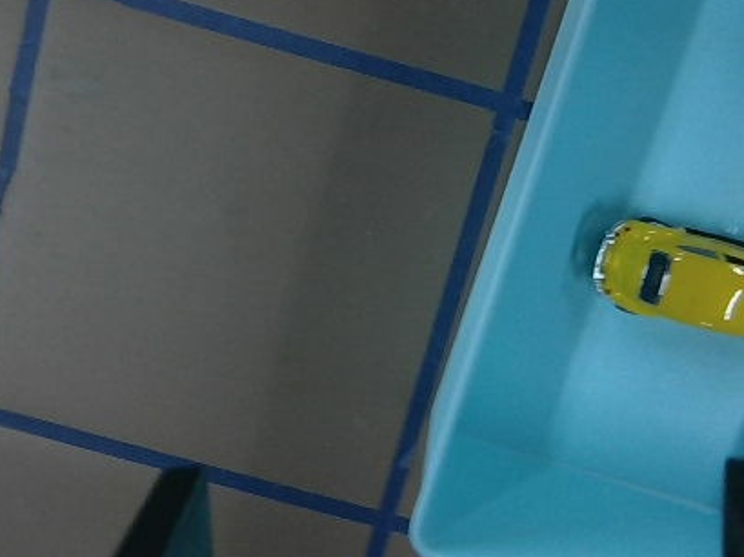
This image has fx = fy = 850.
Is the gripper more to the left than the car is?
yes

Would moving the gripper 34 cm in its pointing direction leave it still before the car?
no

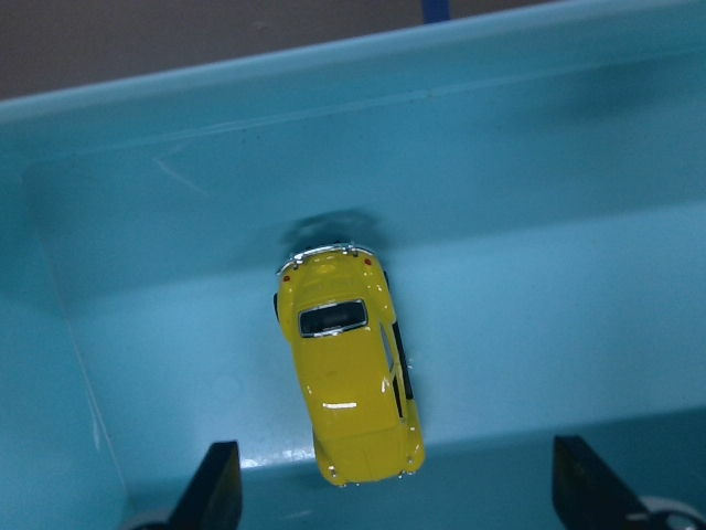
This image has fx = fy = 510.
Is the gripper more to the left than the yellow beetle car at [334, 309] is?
no

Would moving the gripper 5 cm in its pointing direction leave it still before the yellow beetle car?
no

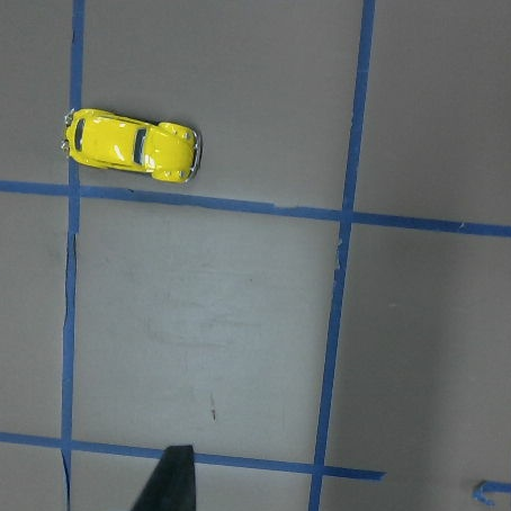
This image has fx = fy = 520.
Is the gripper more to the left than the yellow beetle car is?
no

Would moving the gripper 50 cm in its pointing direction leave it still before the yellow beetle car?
no

